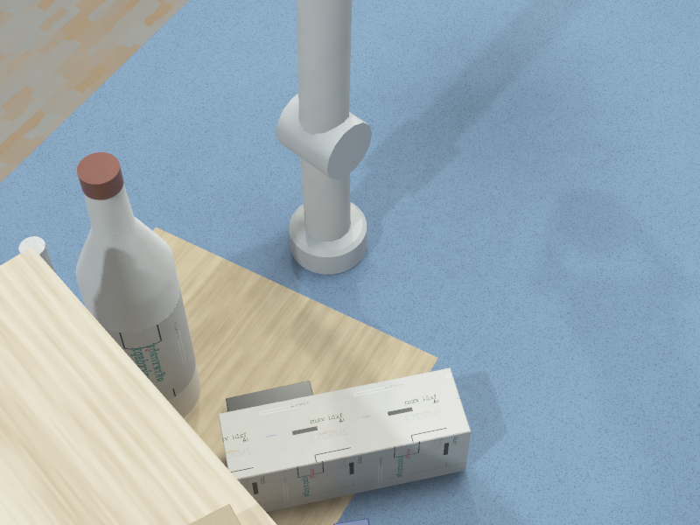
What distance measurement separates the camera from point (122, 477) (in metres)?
0.688

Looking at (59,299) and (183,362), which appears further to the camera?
(183,362)

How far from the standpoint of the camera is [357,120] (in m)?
1.024

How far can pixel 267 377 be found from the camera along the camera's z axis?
1.085 metres

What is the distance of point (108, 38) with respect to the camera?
100.00 inches

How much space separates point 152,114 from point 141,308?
16.62 inches

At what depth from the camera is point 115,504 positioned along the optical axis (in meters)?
0.678

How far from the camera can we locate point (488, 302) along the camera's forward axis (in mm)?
1132

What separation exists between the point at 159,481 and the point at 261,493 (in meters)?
0.298

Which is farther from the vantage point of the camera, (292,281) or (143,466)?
(292,281)

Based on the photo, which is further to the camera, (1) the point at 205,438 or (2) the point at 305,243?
(2) the point at 305,243

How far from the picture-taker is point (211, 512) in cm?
67.4

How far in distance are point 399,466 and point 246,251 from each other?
291 mm

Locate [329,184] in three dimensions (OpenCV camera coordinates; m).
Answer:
(-0.018, -0.070, 1.067)

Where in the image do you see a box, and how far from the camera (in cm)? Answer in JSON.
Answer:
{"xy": [347, 440], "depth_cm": 96.7}

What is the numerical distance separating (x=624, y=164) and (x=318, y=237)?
0.338m

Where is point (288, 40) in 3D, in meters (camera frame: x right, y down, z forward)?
(-0.070, -0.250, 1.352)

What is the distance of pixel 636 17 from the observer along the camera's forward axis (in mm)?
1368
